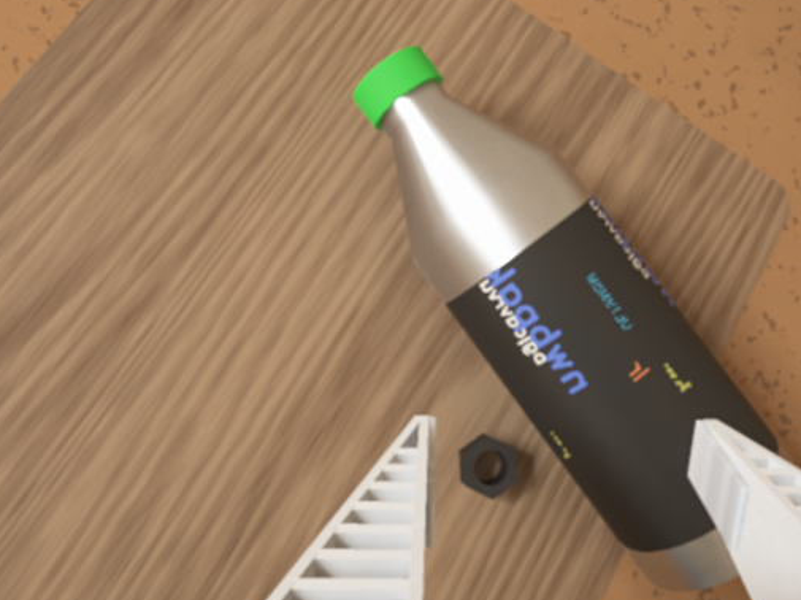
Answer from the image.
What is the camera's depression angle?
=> around 82°
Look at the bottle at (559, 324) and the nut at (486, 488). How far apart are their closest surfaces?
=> around 13 mm
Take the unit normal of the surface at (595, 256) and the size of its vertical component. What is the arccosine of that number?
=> around 16°
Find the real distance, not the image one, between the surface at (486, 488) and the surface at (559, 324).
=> around 76 mm
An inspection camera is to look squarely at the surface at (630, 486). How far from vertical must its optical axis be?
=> around 48°
